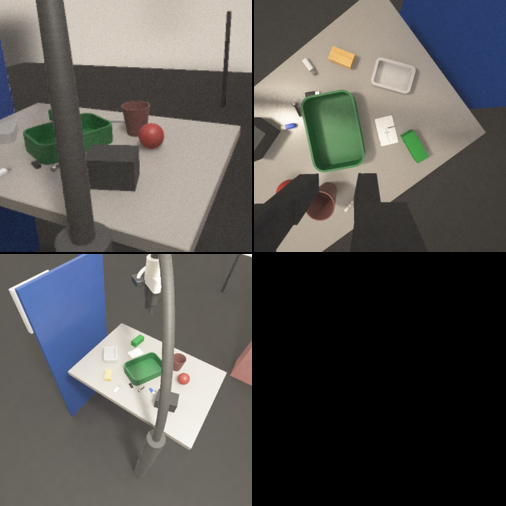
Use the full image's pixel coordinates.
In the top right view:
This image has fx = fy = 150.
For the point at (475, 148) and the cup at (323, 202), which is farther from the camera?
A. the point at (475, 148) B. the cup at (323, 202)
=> A
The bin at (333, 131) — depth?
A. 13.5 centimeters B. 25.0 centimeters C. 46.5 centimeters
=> C
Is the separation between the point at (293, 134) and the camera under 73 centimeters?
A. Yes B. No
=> A
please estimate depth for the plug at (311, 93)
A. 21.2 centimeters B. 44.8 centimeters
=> B
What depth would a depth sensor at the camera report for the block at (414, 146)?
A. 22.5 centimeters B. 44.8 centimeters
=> B
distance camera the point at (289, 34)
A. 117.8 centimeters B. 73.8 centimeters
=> A
